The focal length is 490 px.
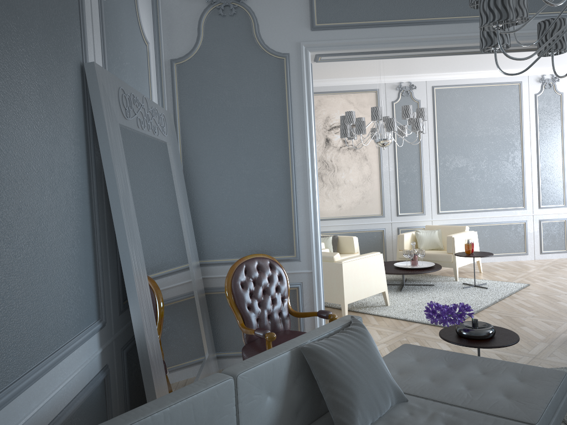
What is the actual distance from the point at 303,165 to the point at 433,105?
4.29 meters

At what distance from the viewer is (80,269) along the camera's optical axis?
179 centimetres

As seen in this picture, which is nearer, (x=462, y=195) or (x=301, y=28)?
(x=301, y=28)

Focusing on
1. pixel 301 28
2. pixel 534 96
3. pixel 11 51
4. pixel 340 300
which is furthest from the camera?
pixel 534 96

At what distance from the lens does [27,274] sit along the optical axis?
1.42 meters

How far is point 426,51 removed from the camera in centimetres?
349

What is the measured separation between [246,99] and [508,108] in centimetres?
509

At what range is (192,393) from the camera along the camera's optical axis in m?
1.44

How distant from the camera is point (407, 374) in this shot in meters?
2.28

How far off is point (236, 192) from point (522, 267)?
4906mm

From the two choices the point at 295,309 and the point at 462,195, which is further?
the point at 462,195

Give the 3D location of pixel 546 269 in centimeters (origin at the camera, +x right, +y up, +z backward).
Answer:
(344, -85, -641)

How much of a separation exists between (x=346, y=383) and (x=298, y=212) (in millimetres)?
1770

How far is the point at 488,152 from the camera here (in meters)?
7.07

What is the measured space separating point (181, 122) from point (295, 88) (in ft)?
2.69

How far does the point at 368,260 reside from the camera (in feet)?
15.6

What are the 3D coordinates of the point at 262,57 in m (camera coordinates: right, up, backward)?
(-0.15, 1.01, -3.39)

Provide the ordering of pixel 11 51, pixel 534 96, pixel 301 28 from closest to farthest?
pixel 11 51 → pixel 301 28 → pixel 534 96

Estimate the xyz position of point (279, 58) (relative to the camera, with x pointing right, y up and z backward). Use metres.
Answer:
(-0.02, 1.00, -3.39)

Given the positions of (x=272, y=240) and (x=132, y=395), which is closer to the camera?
(x=132, y=395)

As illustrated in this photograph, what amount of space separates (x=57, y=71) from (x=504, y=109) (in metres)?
6.72

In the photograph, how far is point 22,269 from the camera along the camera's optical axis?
4.58 feet

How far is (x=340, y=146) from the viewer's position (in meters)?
7.05
